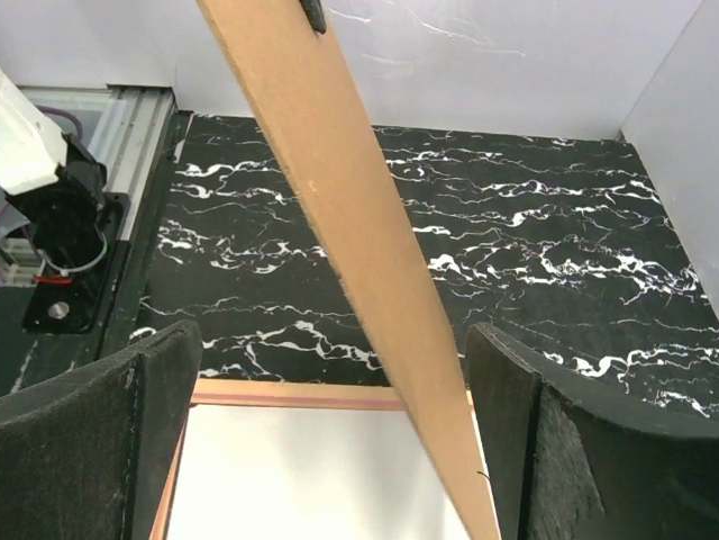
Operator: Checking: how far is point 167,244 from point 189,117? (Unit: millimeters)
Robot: The distance from point 167,244 to point 189,117 is 241 millimeters.
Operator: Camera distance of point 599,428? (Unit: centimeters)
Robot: In this image, the depth of point 599,428 is roughly 7.0 centimeters.
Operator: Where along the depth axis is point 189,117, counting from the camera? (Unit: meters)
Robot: Looking through the camera, point 189,117 is about 0.724 meters away.
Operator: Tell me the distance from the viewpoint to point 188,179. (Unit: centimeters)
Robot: The range from the camera to point 188,179 is 65.1 centimeters.
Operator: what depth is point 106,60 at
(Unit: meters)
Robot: Point 106,60 is at a depth of 0.703 meters.
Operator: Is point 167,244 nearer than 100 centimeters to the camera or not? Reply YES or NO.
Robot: YES.
